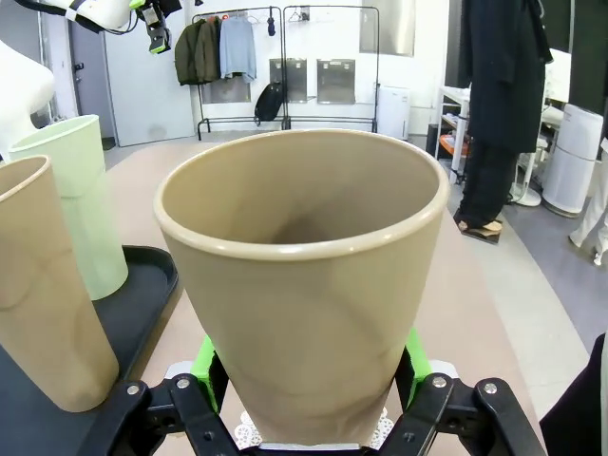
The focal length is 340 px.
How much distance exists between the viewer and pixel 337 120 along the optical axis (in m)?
3.77

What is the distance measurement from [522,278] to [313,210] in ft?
6.32

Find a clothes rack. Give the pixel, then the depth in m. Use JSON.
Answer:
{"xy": [286, 14], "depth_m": 3.118}

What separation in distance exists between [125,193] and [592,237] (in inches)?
111.60

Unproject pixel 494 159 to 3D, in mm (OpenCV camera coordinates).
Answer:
(1084, -461, 1735)

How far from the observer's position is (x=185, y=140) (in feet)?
12.46

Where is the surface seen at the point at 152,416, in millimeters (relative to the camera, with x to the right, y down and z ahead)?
(-47, 54, 88)

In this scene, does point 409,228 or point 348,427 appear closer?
point 409,228

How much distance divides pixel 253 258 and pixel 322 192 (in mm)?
69

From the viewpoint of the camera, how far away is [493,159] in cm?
173.9

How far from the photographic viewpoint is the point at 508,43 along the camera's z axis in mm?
1286

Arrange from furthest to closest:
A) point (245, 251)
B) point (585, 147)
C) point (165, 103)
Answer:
1. point (165, 103)
2. point (585, 147)
3. point (245, 251)

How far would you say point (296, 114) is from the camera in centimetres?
376.9

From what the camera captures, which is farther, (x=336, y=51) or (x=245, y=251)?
(x=336, y=51)

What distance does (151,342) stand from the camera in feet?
0.81

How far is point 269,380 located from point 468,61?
2.29 metres

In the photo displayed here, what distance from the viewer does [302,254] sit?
61 millimetres

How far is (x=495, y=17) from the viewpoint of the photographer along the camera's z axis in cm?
128.3
